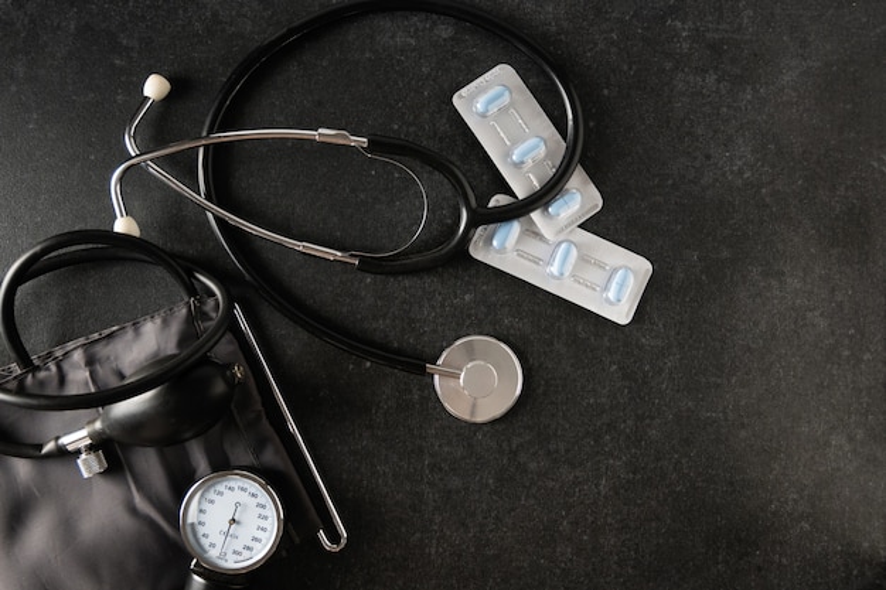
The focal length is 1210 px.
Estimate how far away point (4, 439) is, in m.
0.58
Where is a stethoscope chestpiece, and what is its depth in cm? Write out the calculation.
Location: (479, 379)
Endpoints: (457, 418), (500, 341)
Apparent size = sqrt((500 - 457)**2 + (418 - 341)**2) = 88 px
Physical size ~ 4.5 cm
Distance from the camera = focal length * physical size / apparent size = 1210 * 4.5 / 88 = 61.9 cm
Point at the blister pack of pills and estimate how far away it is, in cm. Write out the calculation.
Location: (566, 265)
Endpoints: (477, 232), (641, 292)
Apparent size = sqrt((641 - 477)**2 + (292 - 232)**2) = 175 px
Physical size ~ 9.1 cm
Distance from the camera = focal length * physical size / apparent size = 1210 * 9.1 / 175 = 62.9 cm
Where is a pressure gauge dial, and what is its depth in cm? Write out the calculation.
Location: (231, 521)
Endpoints: (217, 570), (246, 471)
Apparent size = sqrt((246 - 217)**2 + (570 - 471)**2) = 103 px
Physical size ~ 4.9 cm
Distance from the camera = focal length * physical size / apparent size = 1210 * 4.9 / 103 = 57.6 cm
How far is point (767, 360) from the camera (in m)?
0.63
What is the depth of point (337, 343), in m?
0.61
